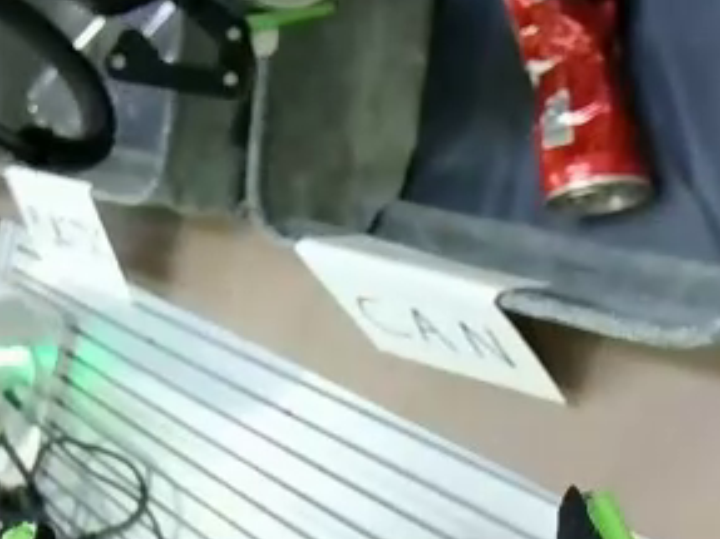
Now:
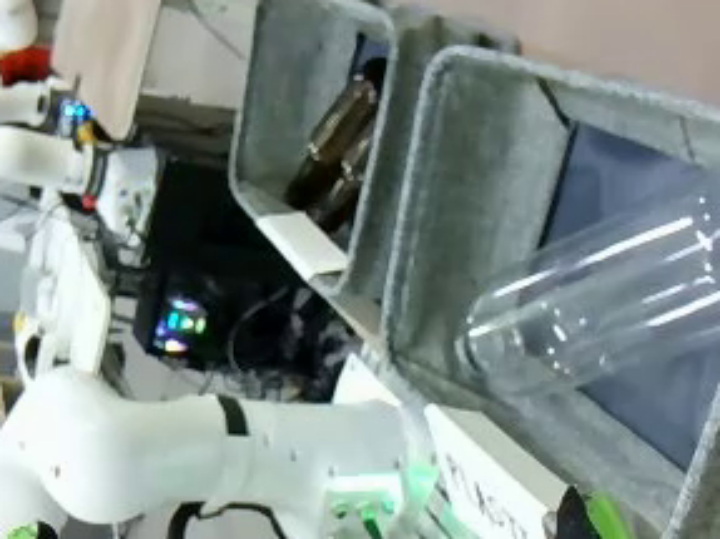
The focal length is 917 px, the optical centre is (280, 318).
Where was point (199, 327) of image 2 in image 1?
out of view
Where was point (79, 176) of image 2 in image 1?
out of view
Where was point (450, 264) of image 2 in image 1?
[24, 83]
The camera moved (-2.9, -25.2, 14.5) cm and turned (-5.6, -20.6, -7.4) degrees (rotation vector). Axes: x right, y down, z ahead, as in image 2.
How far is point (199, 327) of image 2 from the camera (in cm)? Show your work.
Same point in image 1: out of view, so can't triangulate
Estimated depth ≈ 239.5 cm
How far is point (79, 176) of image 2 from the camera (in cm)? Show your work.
Same point in image 1: out of view, so can't triangulate
Estimated depth ≈ 189.3 cm
